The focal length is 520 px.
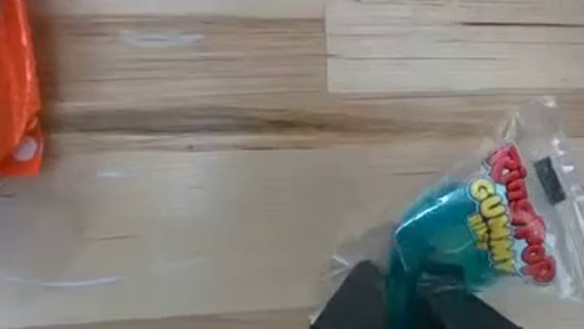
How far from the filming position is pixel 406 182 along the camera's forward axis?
3.53 inches

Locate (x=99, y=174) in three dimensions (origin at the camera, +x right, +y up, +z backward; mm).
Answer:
(-30, -2, -86)

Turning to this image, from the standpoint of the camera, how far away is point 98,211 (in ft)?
0.284

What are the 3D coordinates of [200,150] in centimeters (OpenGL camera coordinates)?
(-1.4, 0.2, -8.7)

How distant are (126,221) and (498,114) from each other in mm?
66

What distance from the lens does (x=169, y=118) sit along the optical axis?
8.7 centimetres

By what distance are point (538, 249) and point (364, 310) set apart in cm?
3.7

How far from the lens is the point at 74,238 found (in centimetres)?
8.7

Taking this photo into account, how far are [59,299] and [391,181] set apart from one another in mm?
57

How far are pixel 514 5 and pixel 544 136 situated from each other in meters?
0.024

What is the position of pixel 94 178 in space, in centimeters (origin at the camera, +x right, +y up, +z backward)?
(-3.0, -0.2, -8.6)

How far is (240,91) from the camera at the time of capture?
8.7 cm

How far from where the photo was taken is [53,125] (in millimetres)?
86

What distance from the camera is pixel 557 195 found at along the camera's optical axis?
92 millimetres

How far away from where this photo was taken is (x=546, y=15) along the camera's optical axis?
0.295ft

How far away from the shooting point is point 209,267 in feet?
0.289

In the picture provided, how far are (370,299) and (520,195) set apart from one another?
0.034 metres
